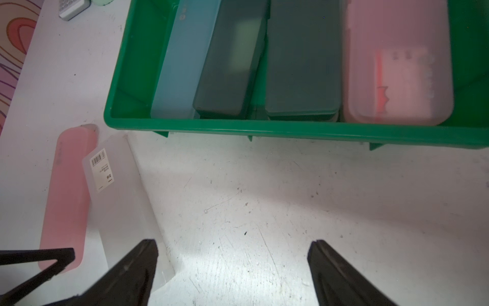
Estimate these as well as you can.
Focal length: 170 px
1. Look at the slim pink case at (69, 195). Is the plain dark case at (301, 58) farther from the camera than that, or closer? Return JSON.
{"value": "closer"}
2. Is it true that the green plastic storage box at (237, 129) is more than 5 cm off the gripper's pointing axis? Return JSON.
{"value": false}
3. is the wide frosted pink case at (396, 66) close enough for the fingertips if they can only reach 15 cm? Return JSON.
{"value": false}
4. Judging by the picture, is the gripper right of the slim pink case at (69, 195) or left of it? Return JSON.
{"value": "right"}
